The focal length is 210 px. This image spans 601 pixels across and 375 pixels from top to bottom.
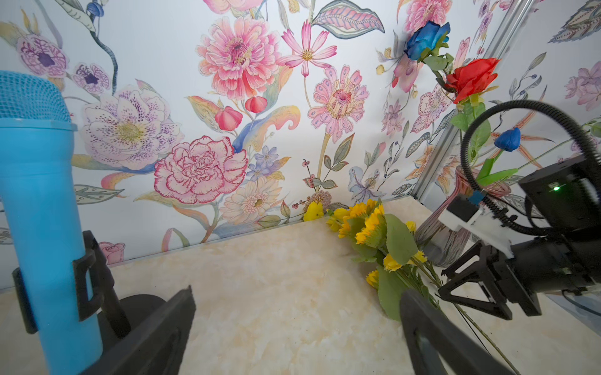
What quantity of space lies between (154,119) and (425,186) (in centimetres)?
84.4

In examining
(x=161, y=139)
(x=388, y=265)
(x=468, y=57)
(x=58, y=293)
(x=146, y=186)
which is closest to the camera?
(x=58, y=293)

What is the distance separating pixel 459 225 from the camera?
29.7 cm

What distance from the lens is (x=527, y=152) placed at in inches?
22.21

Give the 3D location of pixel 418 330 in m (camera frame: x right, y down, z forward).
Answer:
(0.047, 0.054, 0.082)

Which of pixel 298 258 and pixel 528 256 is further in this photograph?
pixel 298 258

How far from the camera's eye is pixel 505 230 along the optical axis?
279 mm

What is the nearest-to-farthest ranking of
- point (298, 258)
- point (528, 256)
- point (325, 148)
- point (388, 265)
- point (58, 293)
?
point (58, 293)
point (528, 256)
point (388, 265)
point (298, 258)
point (325, 148)

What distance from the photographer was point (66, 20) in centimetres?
22.8

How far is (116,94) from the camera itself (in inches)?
10.88

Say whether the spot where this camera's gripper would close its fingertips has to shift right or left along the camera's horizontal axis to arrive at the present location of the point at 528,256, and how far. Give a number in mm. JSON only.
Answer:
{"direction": "right", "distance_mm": 284}

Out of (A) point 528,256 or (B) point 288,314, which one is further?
(B) point 288,314

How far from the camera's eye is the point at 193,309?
0.097 metres

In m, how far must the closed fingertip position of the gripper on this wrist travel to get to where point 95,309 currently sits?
0.190

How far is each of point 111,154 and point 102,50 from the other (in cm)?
12.8

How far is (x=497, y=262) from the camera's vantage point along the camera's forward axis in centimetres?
26.3

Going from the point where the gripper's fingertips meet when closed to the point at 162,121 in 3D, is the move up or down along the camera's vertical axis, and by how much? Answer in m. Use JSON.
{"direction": "up", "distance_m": 0.136}

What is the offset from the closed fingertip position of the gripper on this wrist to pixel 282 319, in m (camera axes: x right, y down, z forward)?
(-0.026, 0.164, 0.256)

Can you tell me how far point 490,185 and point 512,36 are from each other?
43.9cm

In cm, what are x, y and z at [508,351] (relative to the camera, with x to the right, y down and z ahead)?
(38.0, 28.5, 37.8)

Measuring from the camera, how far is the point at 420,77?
1.720ft

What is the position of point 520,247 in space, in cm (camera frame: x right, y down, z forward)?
(28.9, 7.9, 27.2)

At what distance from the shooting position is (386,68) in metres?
0.462

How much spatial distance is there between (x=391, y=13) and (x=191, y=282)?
59.6cm

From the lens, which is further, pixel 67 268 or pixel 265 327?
pixel 265 327

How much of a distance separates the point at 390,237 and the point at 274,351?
0.816ft

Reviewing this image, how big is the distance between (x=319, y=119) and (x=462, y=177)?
12.32 inches
